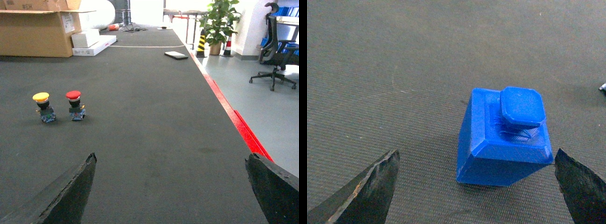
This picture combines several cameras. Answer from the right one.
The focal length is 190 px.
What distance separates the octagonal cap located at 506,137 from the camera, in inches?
4.0 in
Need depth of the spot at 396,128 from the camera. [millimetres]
173 mm
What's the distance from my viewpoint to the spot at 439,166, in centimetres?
15.8 cm
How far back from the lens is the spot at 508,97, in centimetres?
9.8 cm
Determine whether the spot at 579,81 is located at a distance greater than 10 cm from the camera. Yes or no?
Yes
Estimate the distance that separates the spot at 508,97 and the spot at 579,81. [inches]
8.1 in
